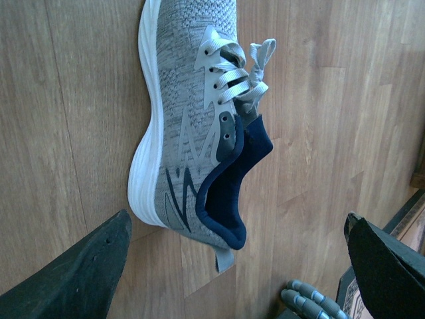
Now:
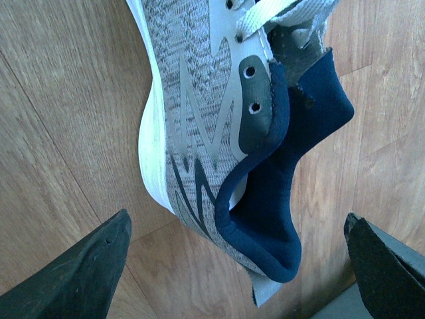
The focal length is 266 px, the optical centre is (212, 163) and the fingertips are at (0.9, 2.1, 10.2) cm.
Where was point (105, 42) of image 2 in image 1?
[124, 94]
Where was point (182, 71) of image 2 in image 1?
[184, 116]
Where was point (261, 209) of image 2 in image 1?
[221, 208]
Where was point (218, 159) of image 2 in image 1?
[201, 167]
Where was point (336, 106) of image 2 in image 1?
[264, 143]
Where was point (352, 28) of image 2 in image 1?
[269, 112]
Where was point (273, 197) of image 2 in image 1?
[228, 200]
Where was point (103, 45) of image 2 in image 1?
[123, 96]
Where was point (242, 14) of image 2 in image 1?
[222, 91]
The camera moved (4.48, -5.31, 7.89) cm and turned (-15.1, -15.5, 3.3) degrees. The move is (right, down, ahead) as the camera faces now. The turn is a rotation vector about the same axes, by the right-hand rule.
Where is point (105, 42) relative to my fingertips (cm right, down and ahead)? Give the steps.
Match in image 1: (124, 94)
Lens distortion: small
With the camera's turn undone = (124, 94) rotated by (15.1, 15.5, -3.3) degrees = (188, 21)
Disparity in x = 188 − 105 = 83 px
Pixels from centre = 188 − 212 = -24 px
Depth = (focal length × move right − pixels from centre × move ahead) ÷ disparity = (266 × 4.48 − (-24) × 7.89) ÷ 83 = (1191.68 − (-189.36)) ÷ 83 = 1381.04 ÷ 83 = 16.6 cm
Right of the camera = (x − centre x) × depth ÷ focal length = (105 − 212) × 16.6 ÷ 266 = -6.7 cm
Down from the camera = (y − centre y) × depth ÷ focal length = (42 − 163) × 16.6 ÷ 266 = -7.6 cm
From the fingertips = (right, down, depth) − fingertips = (-6.7, -7.6, 16.6) − (0.9, 2.1, 10.2) = (-7.6, -9.7, 6.4) cm
Would the fingertips close on that exact spot? no
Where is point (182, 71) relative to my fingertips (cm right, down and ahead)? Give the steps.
Match in image 1: (184, 116)
Lens distortion: small
With the camera's turn undone = (184, 116) rotated by (15.1, 15.5, -3.3) degrees = (252, 37)
Disparity in x = 252 − 182 = 70 px
Pixels from centre = 252 − 212 = 40 px
Depth = (focal length × move right − pixels from centre × move ahead) ÷ disparity = (266 × 4.48 − 40 × 7.89) ÷ 70 = (1191.68 − 315.6) ÷ 70 = 876.08 ÷ 70 = 12.5 cm
Right of the camera = (x − centre x) × depth ÷ focal length = (182 − 212) × 12.5 ÷ 266 = -1.4 cm
Down from the camera = (y − centre y) × depth ÷ focal length = (71 − 163) × 12.5 ÷ 266 = -4.3 cm
From the fingertips = (right, down, depth) − fingertips = (-1.4, -4.3, 12.5) − (0.9, 2.1, 10.2) = (-2.3, -6.4, 2.3) cm
Would the fingertips close on that exact spot? no
